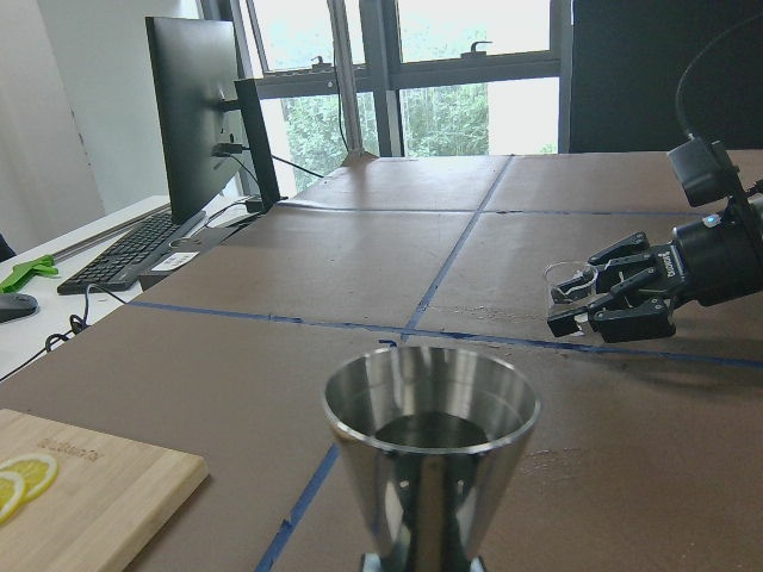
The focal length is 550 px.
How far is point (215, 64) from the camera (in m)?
1.056
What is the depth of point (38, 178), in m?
2.224
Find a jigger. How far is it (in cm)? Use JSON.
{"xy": [433, 423], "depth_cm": 21.4}
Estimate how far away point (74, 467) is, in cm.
43.1
